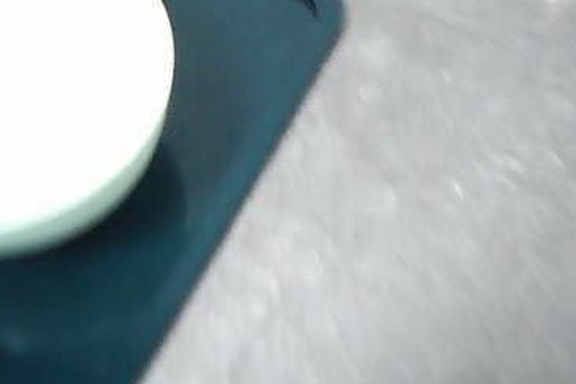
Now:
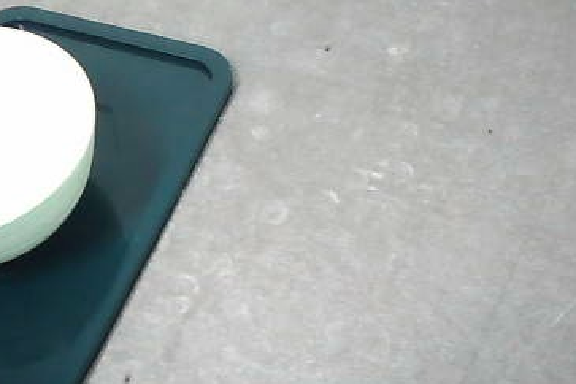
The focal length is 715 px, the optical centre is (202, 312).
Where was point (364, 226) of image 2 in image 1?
[491, 231]
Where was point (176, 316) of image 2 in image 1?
[248, 325]
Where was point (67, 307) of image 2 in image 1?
[116, 300]
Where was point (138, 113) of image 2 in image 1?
[221, 51]
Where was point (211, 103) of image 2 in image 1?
[312, 48]
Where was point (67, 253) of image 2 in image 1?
[121, 228]
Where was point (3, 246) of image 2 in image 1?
[46, 232]
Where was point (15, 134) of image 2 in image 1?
[68, 71]
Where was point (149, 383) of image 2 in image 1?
out of view
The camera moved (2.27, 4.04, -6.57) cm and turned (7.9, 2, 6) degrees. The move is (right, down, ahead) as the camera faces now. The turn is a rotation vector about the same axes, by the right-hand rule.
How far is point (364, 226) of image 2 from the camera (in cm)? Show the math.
Same point in image 1: (491, 231)
Lens distortion: small
Without the rotation = (491, 231) rotated by (-7.9, -2, -6) degrees = (455, 302)
Parallax in x = 455 - 364 = 91 px
Pixels from centre = 455 - 202 = 253 px
Depth = (focal length * move right - pixels from centre * move ahead) / parallax = (715 * 2.27 - 253 * (-6.57)) / 91 = (1623.05 - (-1662.21)) / 91 = 3285.26 / 91 = 36.1 cm
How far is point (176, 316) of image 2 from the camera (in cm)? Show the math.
Same point in image 1: (248, 325)
Lens distortion: small
Without the rotation = (248, 325) rotated by (-7.9, -2, -6) degrees = (230, 421)
Parallax in y = 421 - 316 = 105 px
Pixels from centre = 421 - 312 = 109 px
Depth = (focal length * move down - pixels from centre * move ahead) / parallax = (715 * 4.04 - 109 * (-6.57)) / 105 = (2888.6 - (-716.13)) / 105 = 3604.73 / 105 = 34.3 cm
